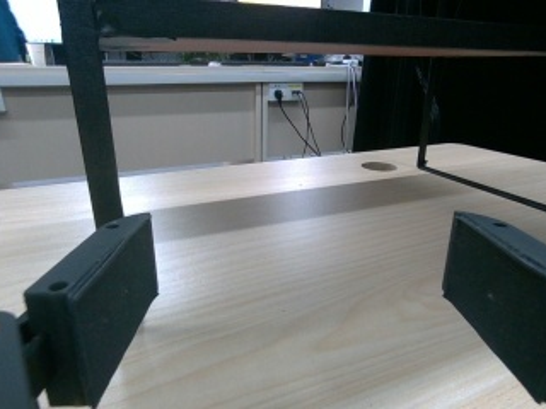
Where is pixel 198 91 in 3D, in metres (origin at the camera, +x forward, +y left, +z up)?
(1.357, 0.272, 0.416)

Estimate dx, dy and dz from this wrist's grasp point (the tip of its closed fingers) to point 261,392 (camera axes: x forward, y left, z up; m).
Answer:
(0.021, 0.013, -0.061)

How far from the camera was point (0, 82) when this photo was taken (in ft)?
3.665

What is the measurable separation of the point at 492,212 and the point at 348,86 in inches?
55.31

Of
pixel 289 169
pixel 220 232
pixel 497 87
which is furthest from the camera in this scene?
pixel 497 87

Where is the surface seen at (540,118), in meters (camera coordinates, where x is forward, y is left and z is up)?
(0.985, -0.711, 0.230)

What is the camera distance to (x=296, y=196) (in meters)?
0.333

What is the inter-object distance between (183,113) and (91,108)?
1.268 m

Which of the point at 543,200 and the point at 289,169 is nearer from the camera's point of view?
the point at 543,200

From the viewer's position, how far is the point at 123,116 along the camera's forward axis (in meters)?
1.288

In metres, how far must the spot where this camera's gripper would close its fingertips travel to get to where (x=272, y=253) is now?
0.123

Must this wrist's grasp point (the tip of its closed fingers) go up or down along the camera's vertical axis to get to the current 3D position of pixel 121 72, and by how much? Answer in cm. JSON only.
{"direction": "up", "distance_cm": 45.0}

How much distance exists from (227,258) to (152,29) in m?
0.132

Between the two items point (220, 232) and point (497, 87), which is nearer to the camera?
point (220, 232)

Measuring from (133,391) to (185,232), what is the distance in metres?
0.137

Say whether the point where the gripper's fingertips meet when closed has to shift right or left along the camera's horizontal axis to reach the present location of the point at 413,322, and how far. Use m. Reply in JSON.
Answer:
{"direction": "right", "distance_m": 0.057}

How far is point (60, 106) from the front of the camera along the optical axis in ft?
3.965

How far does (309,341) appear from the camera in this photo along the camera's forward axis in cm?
15.9

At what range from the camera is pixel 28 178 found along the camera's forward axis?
1246 millimetres

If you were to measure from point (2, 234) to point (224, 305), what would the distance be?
0.614 ft

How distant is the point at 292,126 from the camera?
155.3 cm

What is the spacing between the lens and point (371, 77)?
4.428 feet

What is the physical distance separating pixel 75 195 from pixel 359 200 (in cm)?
26.0

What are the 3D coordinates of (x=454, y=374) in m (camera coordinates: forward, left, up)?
(0.143, -0.071, -0.066)

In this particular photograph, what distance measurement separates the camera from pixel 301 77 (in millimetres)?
1499

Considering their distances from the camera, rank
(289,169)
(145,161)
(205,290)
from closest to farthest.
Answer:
1. (205,290)
2. (289,169)
3. (145,161)

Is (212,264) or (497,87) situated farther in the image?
(497,87)
